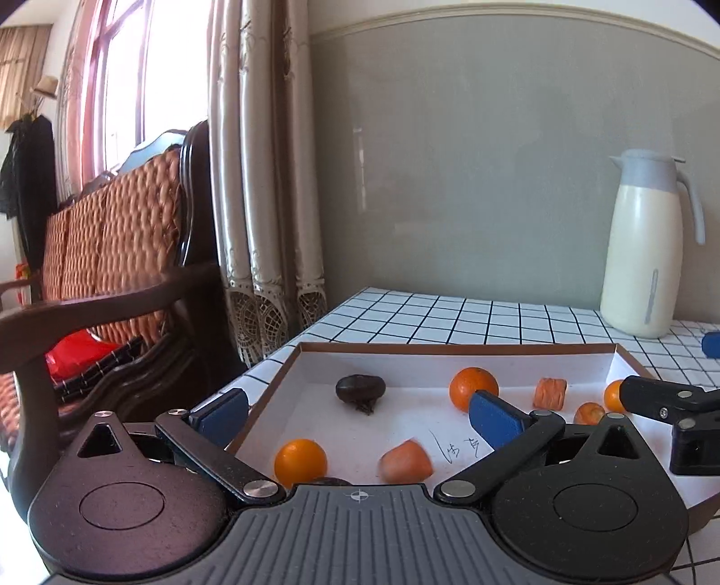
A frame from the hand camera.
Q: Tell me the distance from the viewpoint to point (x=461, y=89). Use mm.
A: Roughly 486 millimetres.
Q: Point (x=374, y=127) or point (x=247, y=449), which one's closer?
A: Point (x=247, y=449) is closest.
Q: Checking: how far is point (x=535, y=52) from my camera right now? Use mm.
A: Point (x=535, y=52) sits about 400 millimetres away.
